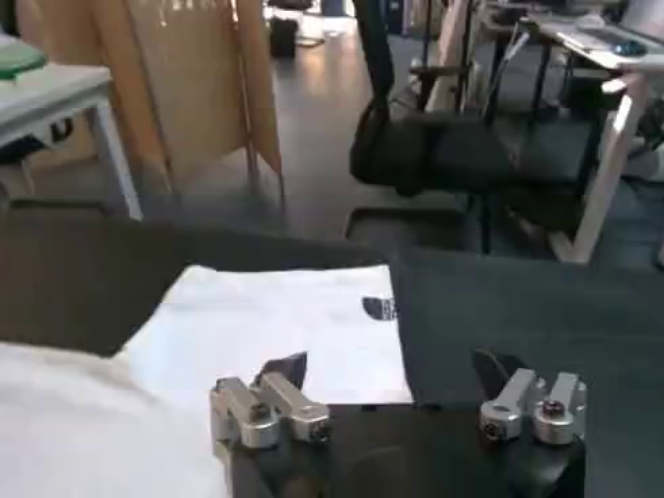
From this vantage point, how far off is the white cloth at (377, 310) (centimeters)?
36.0 cm
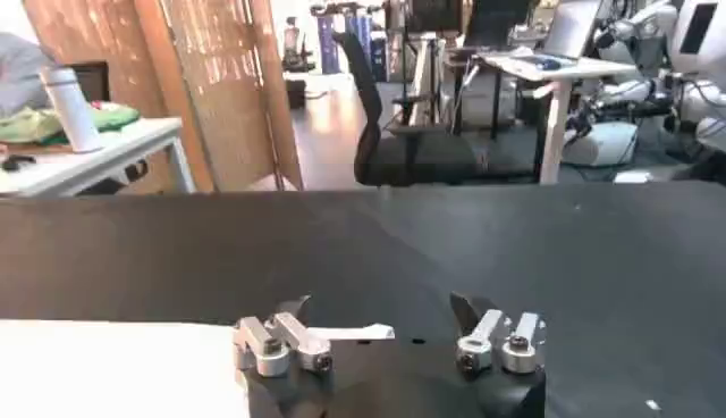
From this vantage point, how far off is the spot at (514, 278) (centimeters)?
36.5 cm
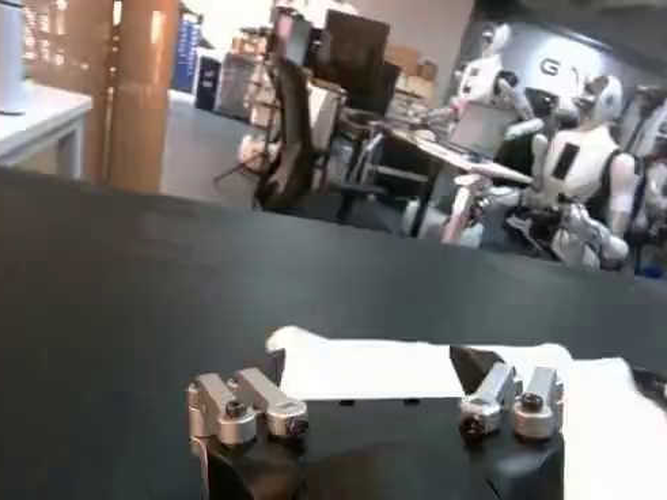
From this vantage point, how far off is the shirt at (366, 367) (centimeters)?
32.9 cm
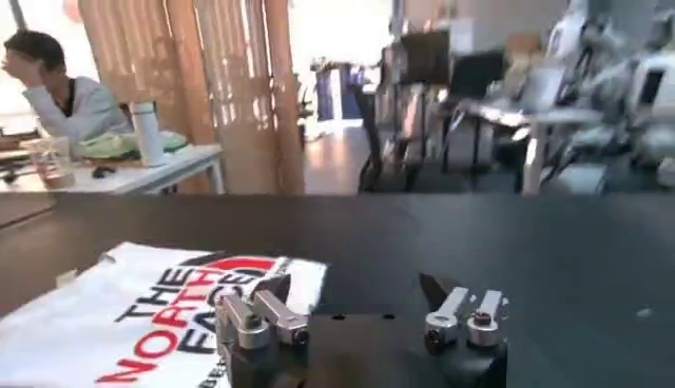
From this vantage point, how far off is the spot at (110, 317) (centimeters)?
34.5 cm
